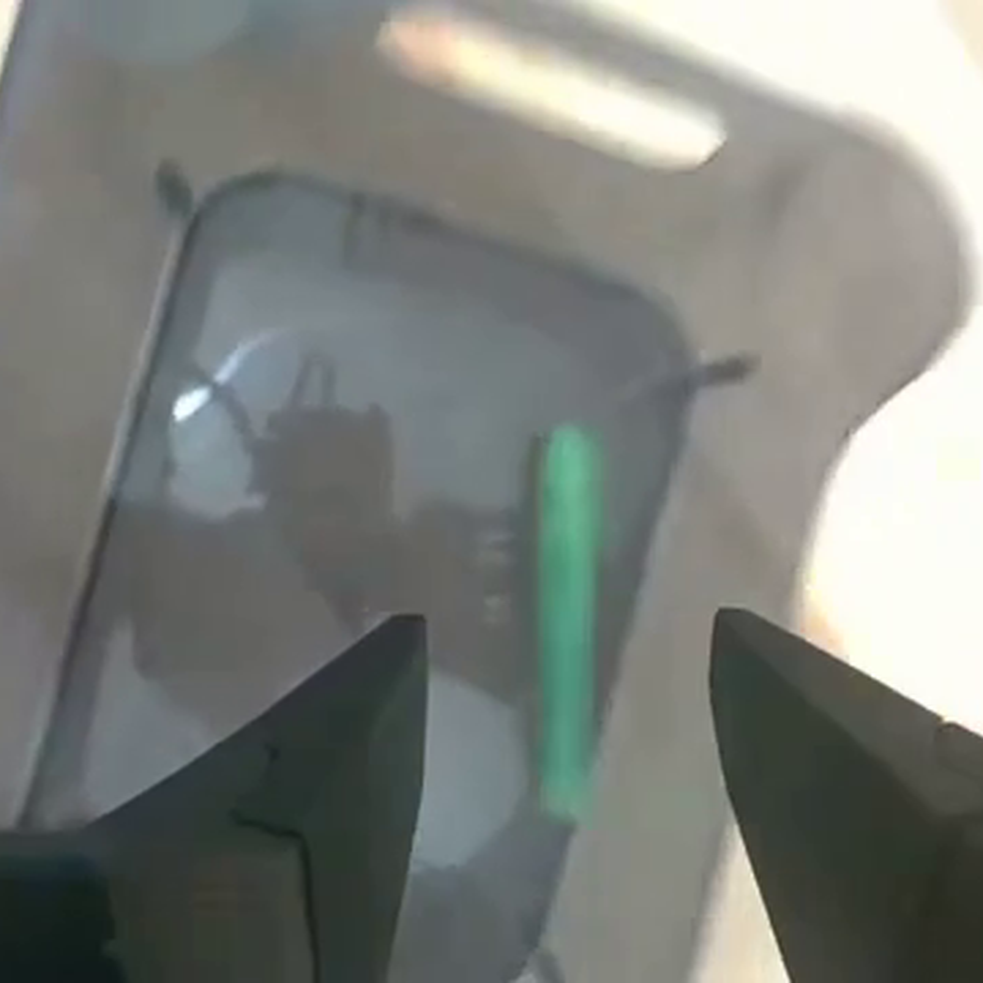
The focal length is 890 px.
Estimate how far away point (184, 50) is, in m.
0.189
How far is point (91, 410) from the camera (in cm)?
18.8
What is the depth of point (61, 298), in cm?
18.6
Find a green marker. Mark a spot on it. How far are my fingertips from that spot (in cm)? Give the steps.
Where the fingertips would meet: at (577, 648), depth ≈ 10.9 cm
Green marker: at (569, 615), depth ≈ 21.0 cm
Ahead = object depth − fingertip depth = 21.0 − 10.9 = 10.1 cm
Right of the fingertips ≈ 0.8 cm
Down from the fingertips ≈ 1.0 cm
Distance = √(ahead² + right² + down²) = √(10.1² + 0.8² + 1.0²) = 10.2 cm
